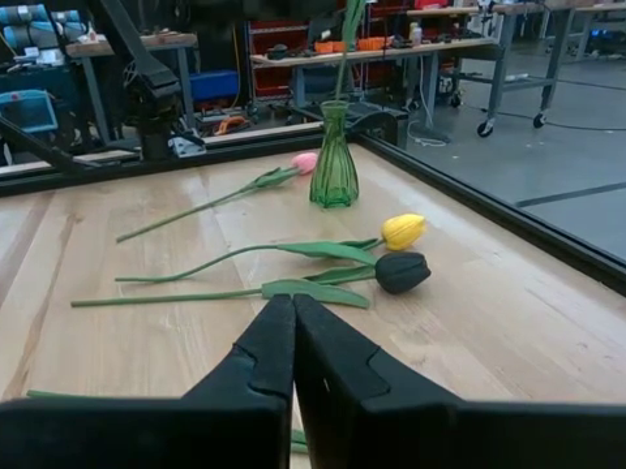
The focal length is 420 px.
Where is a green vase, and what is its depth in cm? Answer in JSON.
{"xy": [335, 189], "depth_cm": 53.6}
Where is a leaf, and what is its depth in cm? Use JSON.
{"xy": [341, 297], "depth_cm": 37.1}
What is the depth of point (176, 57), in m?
2.66
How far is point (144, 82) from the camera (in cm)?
65.0
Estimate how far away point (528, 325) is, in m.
0.33
